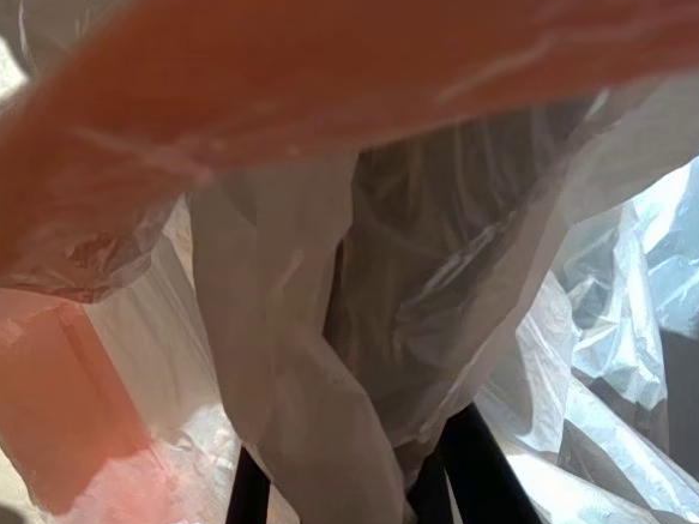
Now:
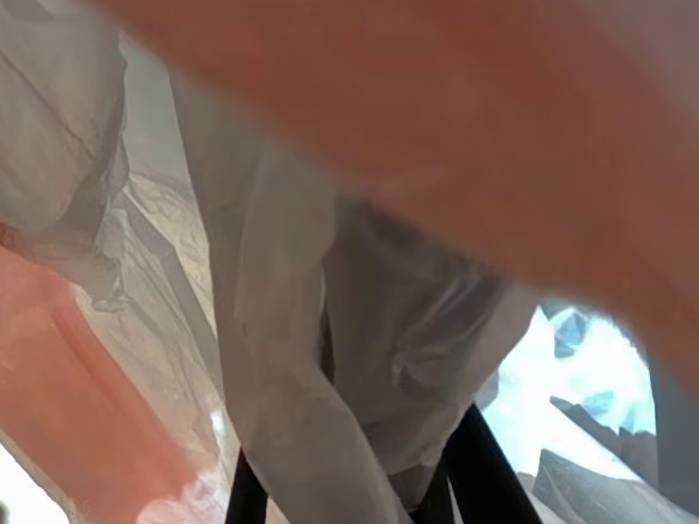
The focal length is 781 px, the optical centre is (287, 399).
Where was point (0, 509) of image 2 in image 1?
[20, 518]
